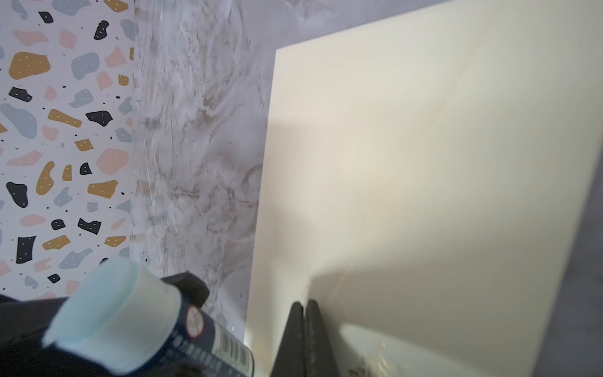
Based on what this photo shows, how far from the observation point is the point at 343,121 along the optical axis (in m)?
0.09

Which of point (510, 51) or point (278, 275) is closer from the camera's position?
point (510, 51)

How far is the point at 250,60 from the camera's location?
13.6cm

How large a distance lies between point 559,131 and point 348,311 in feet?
0.24

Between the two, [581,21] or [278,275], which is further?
[278,275]

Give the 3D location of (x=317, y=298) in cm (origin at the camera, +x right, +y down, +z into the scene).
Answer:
(0.7, 4.1, 9.8)

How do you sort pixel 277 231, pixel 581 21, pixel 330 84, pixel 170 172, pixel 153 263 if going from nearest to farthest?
pixel 581 21 → pixel 330 84 → pixel 277 231 → pixel 170 172 → pixel 153 263

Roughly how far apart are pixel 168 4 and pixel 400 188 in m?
0.35

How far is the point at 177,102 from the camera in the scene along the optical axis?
0.814 ft

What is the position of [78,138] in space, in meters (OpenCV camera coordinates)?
(-0.482, -0.102, 0.519)

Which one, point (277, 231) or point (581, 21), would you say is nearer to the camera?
point (581, 21)

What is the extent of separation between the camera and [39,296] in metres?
0.54

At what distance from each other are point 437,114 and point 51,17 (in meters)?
0.72

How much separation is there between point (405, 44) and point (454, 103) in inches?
0.91

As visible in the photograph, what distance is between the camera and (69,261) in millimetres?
553

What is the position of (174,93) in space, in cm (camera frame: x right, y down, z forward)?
(-14.0, -9.8, 26.0)

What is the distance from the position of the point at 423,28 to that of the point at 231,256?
147 millimetres

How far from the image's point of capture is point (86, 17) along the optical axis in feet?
1.59

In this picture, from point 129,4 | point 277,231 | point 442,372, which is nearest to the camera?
point 442,372

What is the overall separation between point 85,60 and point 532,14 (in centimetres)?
71.2

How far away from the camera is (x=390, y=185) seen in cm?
7.3

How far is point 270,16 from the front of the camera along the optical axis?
4.76 inches

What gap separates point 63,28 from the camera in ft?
1.54
